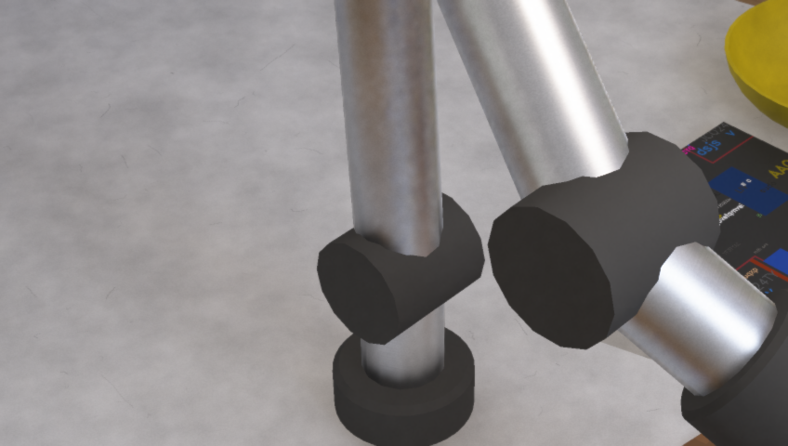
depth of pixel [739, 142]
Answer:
About 111.2 cm.
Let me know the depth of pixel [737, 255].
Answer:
Depth: 101.1 cm.
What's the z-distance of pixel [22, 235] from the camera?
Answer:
About 107.0 cm from the camera.
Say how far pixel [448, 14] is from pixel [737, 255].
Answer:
Straight line: 43.6 cm.
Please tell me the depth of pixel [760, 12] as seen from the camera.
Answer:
Roughly 120.1 cm.
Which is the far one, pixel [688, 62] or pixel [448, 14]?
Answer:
Farther: pixel [688, 62]
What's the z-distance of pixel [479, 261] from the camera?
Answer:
86.4 cm, roughly.
